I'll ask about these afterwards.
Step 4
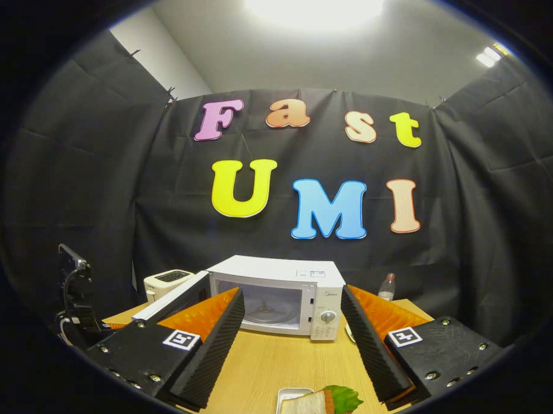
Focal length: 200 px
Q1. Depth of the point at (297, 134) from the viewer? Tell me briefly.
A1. That's 96.3 cm.

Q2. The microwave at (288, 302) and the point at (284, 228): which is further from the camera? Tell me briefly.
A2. The point at (284, 228) is further away.

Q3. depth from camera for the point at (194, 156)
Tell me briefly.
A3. Approximately 97.5 cm.

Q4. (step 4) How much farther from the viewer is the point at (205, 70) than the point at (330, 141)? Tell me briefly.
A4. 95.0 cm, approximately.

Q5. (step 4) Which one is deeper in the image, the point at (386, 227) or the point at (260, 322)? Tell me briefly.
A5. The point at (386, 227), by depth.

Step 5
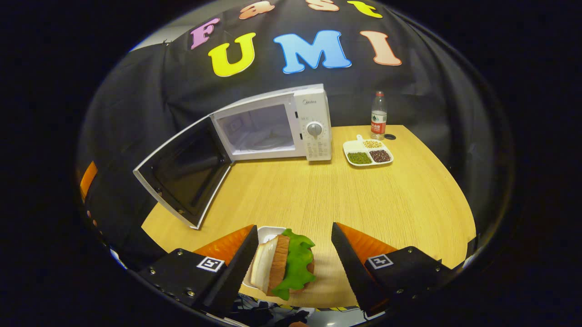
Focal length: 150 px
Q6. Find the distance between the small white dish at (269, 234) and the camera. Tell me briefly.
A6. Around 25.9 cm.

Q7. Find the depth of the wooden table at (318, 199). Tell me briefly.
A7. It's 34.8 cm away.

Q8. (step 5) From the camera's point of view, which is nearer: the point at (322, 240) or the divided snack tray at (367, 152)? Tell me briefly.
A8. The point at (322, 240) is closer to the camera.

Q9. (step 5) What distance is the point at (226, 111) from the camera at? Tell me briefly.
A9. 40.6 cm, roughly.

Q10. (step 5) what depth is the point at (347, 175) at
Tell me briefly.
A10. About 39.2 cm from the camera.

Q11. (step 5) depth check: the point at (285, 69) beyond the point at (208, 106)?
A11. no

